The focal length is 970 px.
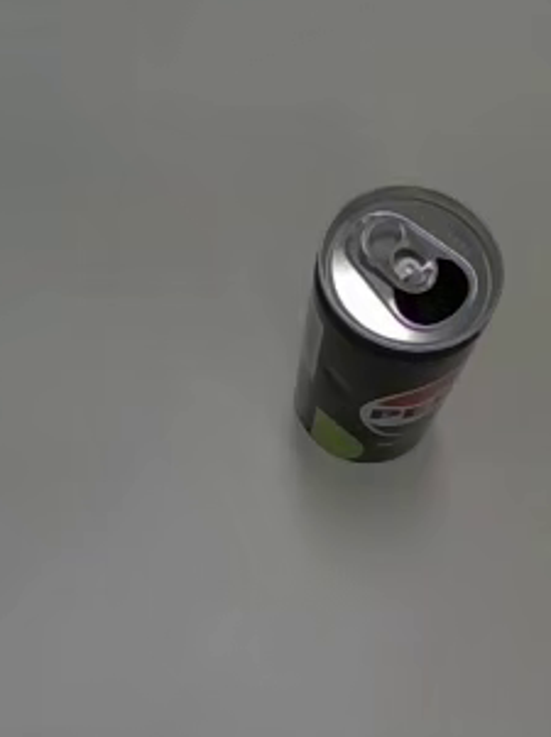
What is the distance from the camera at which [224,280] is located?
0.369m

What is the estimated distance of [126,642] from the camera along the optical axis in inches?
12.25

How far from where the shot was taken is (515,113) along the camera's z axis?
16.32 inches

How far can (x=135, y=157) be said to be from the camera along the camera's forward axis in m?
0.388

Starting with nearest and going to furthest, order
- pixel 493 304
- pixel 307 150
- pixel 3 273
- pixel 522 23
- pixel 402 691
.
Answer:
pixel 493 304, pixel 402 691, pixel 3 273, pixel 307 150, pixel 522 23

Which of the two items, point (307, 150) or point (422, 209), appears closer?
point (422, 209)

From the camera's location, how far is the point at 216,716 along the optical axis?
0.304 m

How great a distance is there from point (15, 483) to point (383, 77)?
0.748ft

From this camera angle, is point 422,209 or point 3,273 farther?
point 3,273

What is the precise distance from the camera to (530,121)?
0.413 m

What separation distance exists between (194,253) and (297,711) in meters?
0.172

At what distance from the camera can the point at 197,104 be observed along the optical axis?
401mm

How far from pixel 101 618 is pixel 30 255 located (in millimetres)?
138

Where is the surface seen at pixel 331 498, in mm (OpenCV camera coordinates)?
(20, 46, 337)

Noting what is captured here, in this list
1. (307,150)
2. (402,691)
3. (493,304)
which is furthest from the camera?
(307,150)

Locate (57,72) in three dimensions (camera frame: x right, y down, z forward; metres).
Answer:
(-0.088, -0.120, 0.402)

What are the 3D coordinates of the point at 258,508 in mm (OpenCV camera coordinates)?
(-6, 49, 334)

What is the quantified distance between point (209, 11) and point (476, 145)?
0.421 ft

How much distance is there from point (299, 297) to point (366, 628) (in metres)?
0.126

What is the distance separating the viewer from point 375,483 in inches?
13.43

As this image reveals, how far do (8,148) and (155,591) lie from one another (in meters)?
0.184

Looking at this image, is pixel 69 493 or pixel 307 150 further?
pixel 307 150

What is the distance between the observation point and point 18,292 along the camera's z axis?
359mm
